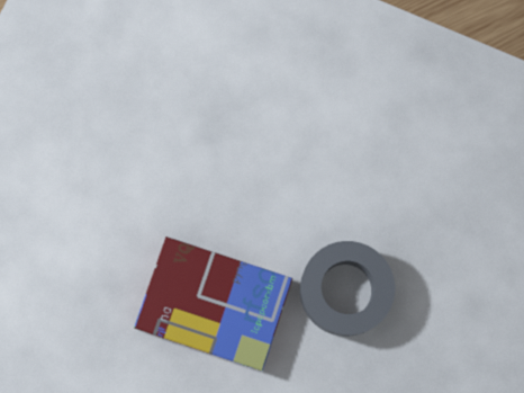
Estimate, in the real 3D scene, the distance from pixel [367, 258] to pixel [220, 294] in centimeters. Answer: 9.0 cm.
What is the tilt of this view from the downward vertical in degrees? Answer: 11 degrees.
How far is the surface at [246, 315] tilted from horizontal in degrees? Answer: 0 degrees.
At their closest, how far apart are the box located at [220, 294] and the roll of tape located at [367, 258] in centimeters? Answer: 0.5 cm.
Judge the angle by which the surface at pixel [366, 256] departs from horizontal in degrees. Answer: 0 degrees.
